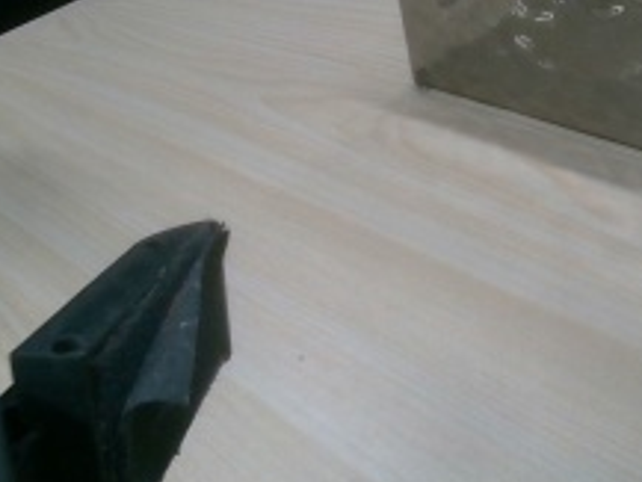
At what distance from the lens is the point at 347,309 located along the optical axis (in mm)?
238

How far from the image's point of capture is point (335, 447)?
199 millimetres

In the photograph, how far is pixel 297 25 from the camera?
0.430 metres

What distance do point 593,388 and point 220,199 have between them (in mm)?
185

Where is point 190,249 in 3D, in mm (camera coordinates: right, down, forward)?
(-17, 1, 91)

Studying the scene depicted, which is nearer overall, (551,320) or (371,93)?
(551,320)

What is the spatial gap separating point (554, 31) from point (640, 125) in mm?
52

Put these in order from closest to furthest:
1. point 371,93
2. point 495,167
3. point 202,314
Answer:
point 202,314 < point 495,167 < point 371,93

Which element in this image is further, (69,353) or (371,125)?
(371,125)

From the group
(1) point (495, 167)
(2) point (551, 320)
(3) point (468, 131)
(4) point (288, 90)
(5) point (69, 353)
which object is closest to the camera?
(5) point (69, 353)

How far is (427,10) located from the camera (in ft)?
0.961

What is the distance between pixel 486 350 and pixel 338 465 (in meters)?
0.059

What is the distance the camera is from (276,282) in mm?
257

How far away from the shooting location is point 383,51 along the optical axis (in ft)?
1.233

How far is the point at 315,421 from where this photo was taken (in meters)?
0.208

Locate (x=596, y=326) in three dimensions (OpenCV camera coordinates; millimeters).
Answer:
(91, 29, 204)

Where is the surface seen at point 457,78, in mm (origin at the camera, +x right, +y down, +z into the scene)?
(68, -81, 309)

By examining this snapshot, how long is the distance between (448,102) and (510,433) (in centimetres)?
18.5

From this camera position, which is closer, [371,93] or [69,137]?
[371,93]

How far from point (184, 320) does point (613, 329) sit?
162 mm

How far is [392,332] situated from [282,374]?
0.040m

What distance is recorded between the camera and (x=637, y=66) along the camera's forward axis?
0.229 metres

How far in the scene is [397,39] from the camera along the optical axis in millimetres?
382
